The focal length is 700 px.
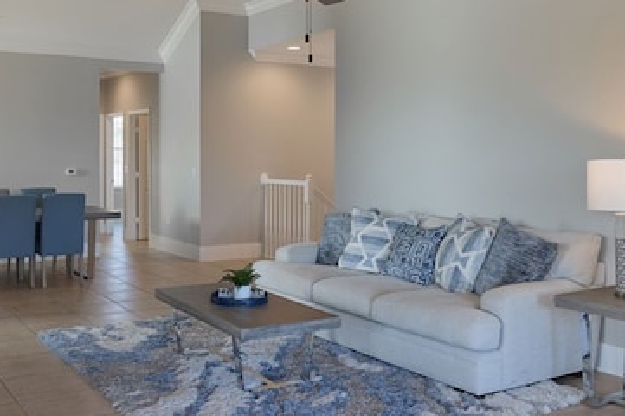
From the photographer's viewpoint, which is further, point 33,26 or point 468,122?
point 33,26

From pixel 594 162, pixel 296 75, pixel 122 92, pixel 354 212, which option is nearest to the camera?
pixel 594 162

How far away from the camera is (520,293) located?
4016mm

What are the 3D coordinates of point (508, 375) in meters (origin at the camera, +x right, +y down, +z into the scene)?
(1.04, 0.89, 3.97)

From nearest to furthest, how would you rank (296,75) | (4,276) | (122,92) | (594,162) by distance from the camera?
(594,162) → (4,276) → (296,75) → (122,92)

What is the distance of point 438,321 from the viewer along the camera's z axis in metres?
3.98

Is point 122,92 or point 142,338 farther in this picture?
point 122,92

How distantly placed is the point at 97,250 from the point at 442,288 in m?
6.03

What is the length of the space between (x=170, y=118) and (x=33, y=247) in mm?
2883

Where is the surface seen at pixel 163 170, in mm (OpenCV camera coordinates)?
(-2009, -503, 9352)

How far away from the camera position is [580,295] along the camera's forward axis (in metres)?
3.89

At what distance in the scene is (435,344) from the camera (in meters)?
4.08

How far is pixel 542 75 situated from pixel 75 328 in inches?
148

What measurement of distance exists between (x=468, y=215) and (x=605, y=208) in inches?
59.1

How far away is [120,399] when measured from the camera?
378 cm

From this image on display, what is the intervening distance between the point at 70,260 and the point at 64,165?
166cm

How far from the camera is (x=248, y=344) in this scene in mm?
4796

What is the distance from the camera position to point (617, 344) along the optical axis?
14.5 feet

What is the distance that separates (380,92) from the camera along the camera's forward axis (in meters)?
5.92

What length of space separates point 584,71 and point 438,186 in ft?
4.61

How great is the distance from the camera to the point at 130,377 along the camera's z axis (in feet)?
13.6

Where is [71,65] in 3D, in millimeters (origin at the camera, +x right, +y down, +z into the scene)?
(-3087, -1828, 8712)

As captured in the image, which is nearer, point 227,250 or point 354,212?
point 354,212
